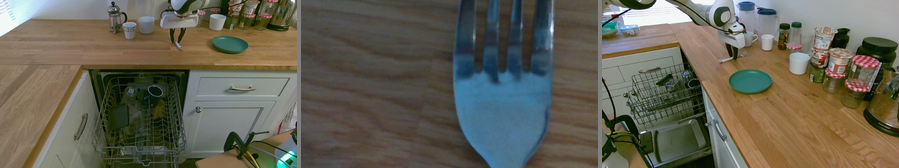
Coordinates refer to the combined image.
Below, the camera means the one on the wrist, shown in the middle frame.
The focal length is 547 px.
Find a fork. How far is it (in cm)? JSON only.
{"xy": [504, 112], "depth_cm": 14.9}
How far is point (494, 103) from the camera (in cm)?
15.0
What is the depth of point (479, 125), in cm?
14.9
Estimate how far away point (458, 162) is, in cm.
15.4
